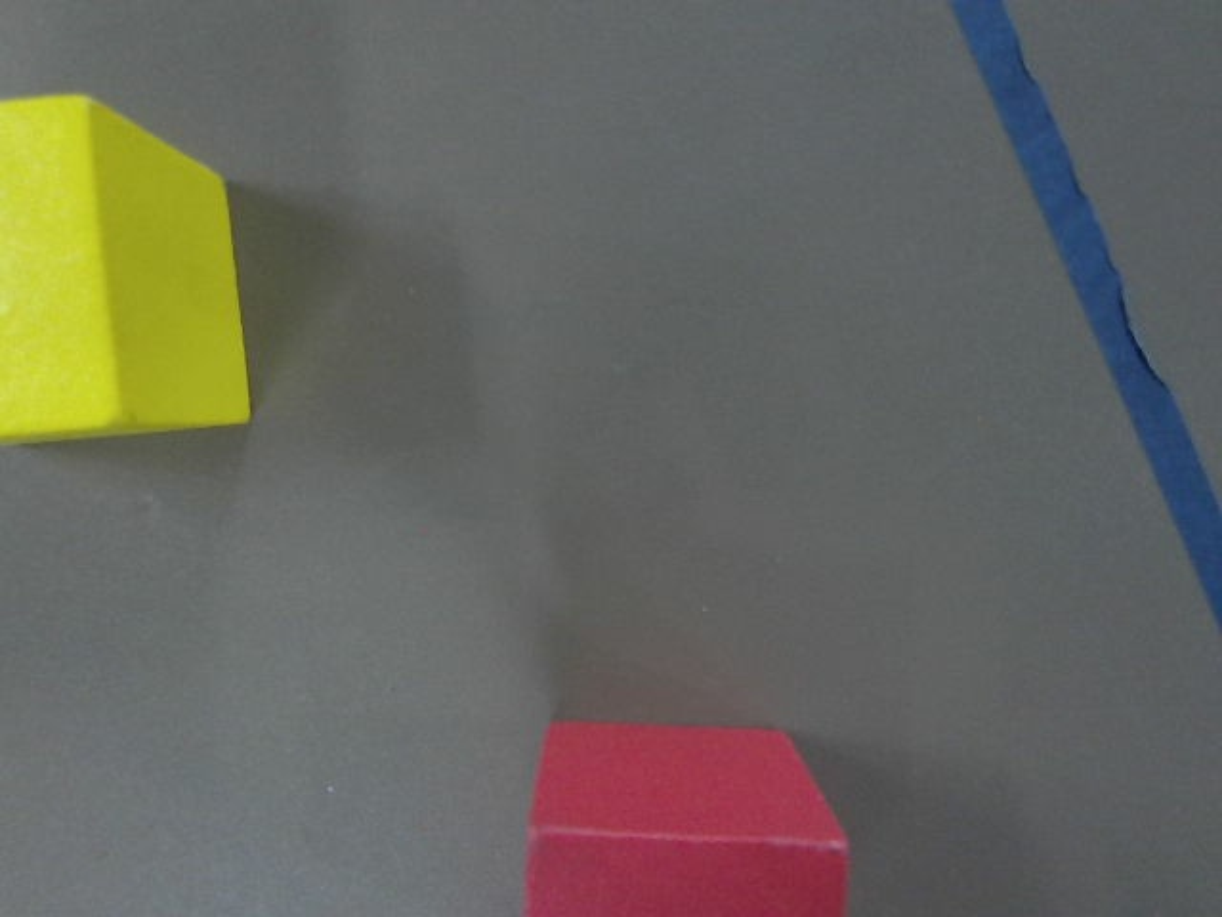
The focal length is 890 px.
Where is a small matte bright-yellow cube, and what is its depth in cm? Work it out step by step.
Pixel: (121, 323)
Edges: (100, 105), (125, 432)
Size in the image = sqrt((125 - 100)**2 + (432 - 105)**2) = 328 px
Physical size ~ 4.9 cm
Depth = focal length * physical size / size in the image = 890 * 4.9 / 328 = 13.3 cm
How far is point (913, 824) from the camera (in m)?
0.19
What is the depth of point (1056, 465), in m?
0.18
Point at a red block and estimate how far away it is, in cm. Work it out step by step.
Pixel: (655, 820)
Edges: (531, 819), (835, 819)
Size in the image = 835 - 531 = 304 px
Physical size ~ 5.0 cm
Depth = focal length * physical size / size in the image = 890 * 5.0 / 304 = 14.6 cm
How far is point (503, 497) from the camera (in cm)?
18.4
